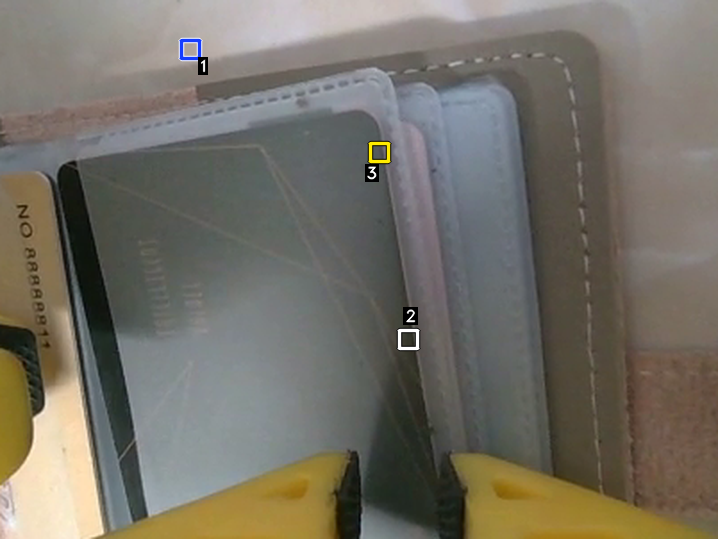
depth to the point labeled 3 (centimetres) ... 8.8
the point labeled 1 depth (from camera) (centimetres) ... 11.0
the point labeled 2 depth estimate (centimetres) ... 9.3
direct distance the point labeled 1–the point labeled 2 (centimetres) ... 5.7
